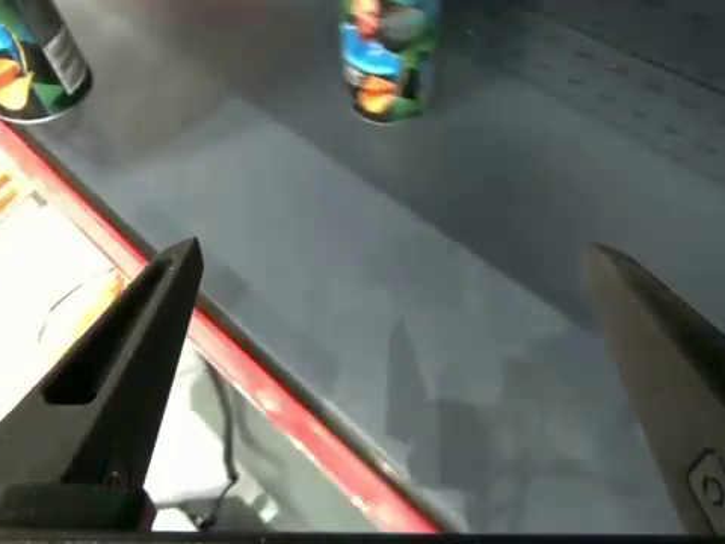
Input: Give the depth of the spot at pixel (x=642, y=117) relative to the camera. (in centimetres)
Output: about 35.0 centimetres
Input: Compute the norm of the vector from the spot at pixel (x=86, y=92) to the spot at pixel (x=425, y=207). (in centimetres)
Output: about 32.4 centimetres
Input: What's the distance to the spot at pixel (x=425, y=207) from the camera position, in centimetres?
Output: about 36.4 centimetres
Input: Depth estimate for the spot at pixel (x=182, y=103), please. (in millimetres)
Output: about 427 millimetres
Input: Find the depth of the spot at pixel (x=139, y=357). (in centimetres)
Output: about 8.7 centimetres
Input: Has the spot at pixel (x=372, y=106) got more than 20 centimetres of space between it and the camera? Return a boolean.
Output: true
